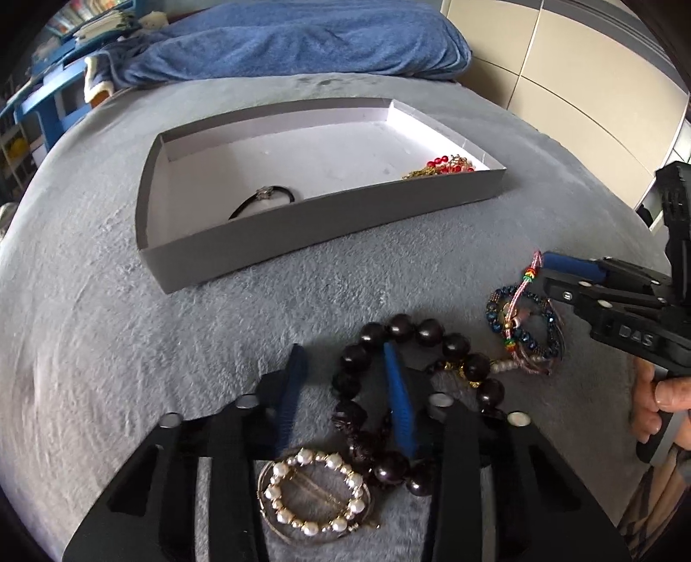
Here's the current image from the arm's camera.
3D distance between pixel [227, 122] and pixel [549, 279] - 31.6 centimeters
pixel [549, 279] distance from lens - 13.4 centimeters
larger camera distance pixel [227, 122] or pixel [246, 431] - pixel [227, 122]
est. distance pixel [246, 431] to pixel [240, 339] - 6.5 centimeters
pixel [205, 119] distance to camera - 20.5 centimeters
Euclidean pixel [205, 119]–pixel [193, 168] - 5.9 centimeters
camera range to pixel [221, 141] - 23.2 centimeters
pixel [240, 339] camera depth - 12.2 centimeters
